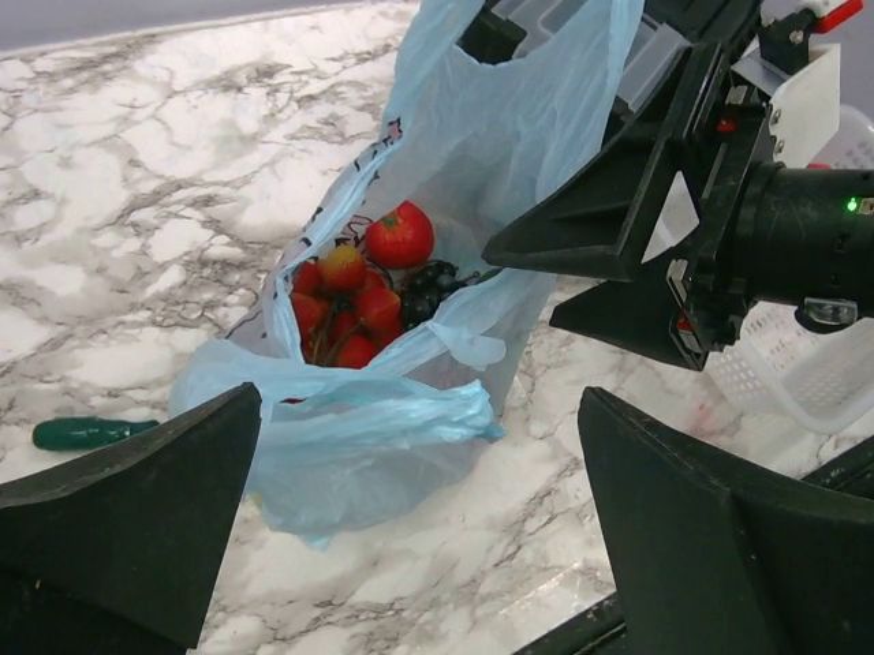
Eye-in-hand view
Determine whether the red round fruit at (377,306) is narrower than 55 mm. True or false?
True
